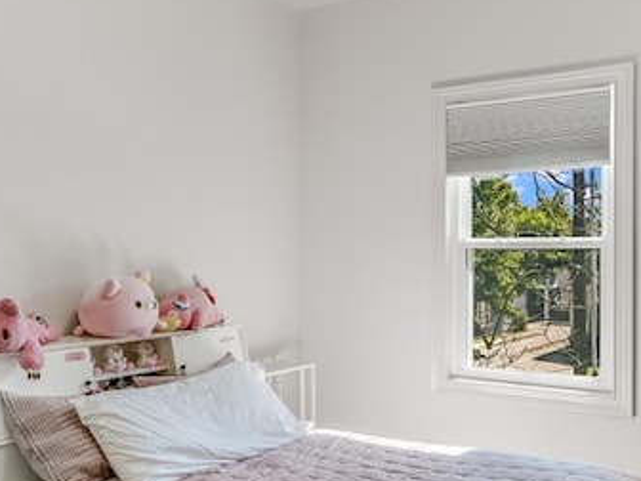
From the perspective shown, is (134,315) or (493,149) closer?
(134,315)

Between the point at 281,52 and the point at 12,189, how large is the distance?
1.87 meters

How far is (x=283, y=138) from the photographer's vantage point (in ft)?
13.7

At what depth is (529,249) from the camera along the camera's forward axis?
3657 mm

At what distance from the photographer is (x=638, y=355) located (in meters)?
3.26

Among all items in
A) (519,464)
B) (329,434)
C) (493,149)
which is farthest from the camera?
(493,149)

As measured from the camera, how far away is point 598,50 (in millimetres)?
3363

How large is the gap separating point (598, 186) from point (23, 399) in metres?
2.66

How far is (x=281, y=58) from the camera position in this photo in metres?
4.18

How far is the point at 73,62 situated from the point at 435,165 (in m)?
1.84

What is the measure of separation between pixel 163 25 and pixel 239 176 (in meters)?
0.85

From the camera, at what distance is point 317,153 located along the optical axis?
4242 millimetres

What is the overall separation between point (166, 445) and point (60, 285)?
90cm

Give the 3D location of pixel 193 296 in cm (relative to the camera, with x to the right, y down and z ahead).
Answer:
(-58, 26, 333)

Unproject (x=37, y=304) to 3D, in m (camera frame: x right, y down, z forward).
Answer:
(-1.13, 0.26, 2.93)

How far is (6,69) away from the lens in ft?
9.28

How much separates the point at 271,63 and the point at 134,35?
97 centimetres

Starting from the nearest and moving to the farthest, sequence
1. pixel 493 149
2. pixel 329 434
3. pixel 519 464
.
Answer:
pixel 519 464
pixel 329 434
pixel 493 149

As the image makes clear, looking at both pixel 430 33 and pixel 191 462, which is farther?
pixel 430 33

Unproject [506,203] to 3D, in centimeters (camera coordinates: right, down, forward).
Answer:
(96, -19, 374)

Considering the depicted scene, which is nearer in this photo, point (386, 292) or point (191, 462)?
point (191, 462)

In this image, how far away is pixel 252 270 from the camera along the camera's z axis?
3.96 meters

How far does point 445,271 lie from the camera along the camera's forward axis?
12.5ft
